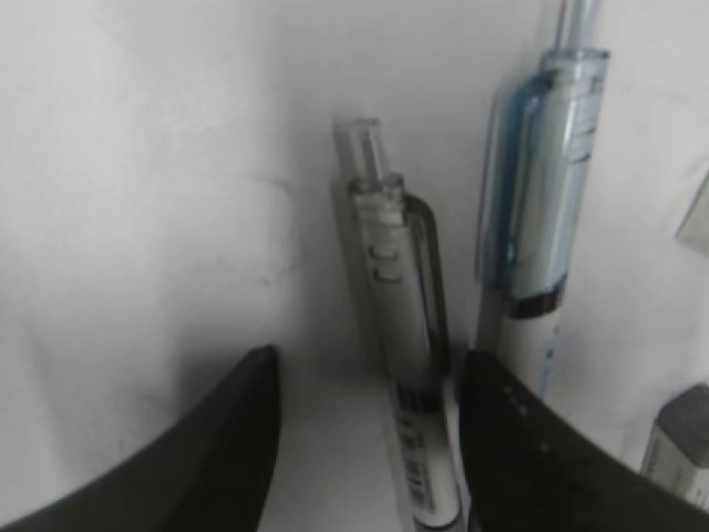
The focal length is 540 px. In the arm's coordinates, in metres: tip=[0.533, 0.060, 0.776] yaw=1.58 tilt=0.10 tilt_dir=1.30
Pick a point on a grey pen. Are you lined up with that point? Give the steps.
Grey pen: at (406, 299)
Where the gripper would land: (364, 386)
Error right in the picture ≈ 0.008 m
Error up in the picture ≈ 0.027 m
Picture right, in the arm's axes = (cos(yaw), sin(yaw)) = (cos(1.58), sin(1.58)) = (-0.009, 1.000)
Picture up, in the arm's axes = (-sin(yaw), cos(yaw)) = (-1.000, -0.009)
Move = error right × picture right + error up × picture up = 0.008 × (-0.009, 1.000) + 0.027 × (-1.000, -0.009) = (-0.027, 0.008) m
New position = tip + move = (0.533, 0.060) + (-0.027, 0.008) = (0.506, 0.068) m
Length of the move = √((-0.027)² + 0.008²) = 0.028 m
Lined up (within 0.02 m)? 0.028 ≥ 0.02, so no
